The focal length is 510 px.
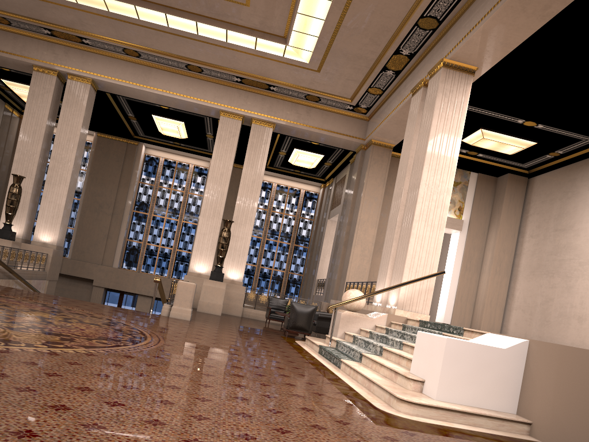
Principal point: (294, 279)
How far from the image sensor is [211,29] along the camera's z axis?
1309cm

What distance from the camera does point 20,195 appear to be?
14199mm

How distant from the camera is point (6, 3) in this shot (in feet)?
45.6

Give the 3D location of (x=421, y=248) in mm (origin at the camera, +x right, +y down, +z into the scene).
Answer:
(2611, -632, 10385)

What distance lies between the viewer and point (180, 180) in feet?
76.4

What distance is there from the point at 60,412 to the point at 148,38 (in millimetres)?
13982

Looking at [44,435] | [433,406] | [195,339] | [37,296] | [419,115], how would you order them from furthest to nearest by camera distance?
[419,115]
[37,296]
[195,339]
[433,406]
[44,435]

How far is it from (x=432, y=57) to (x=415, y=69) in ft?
3.93

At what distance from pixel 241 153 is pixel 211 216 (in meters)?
5.81

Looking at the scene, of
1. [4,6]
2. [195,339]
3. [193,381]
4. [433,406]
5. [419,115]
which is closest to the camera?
[193,381]

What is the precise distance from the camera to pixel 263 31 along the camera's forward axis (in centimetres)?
1295

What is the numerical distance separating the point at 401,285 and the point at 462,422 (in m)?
4.77

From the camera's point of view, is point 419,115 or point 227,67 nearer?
point 419,115

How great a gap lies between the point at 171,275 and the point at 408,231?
14957mm

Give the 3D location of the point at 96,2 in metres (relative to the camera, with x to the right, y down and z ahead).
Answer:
(-5.01, -7.03, 12.86)

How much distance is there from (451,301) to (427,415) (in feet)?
42.5

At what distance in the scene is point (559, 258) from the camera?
14.6m

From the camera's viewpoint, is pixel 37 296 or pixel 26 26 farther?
pixel 26 26

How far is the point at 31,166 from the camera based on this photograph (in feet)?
50.8

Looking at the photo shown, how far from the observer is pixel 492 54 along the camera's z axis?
9.95 meters

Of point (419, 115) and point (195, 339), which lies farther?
point (419, 115)

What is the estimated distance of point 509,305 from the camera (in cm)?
1663

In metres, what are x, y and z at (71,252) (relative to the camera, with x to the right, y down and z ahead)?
(-9.72, -1.14, 22.05)
